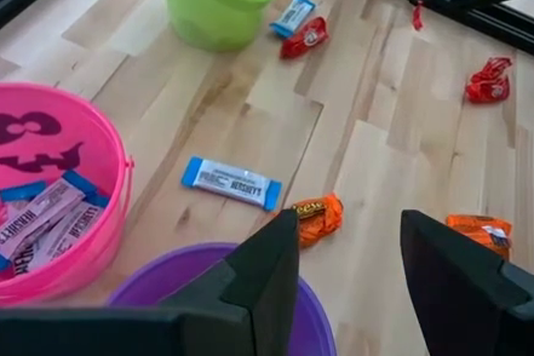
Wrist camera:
- planar fingertip move to the purple cup: Left 9.9 centimetres, then down 9.9 centimetres
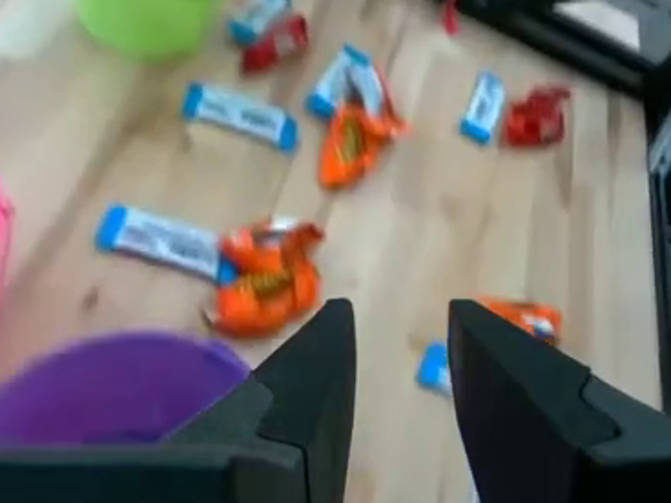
- planar fingertip move to the purple cup: Left 12.5 centimetres, then down 12.6 centimetres
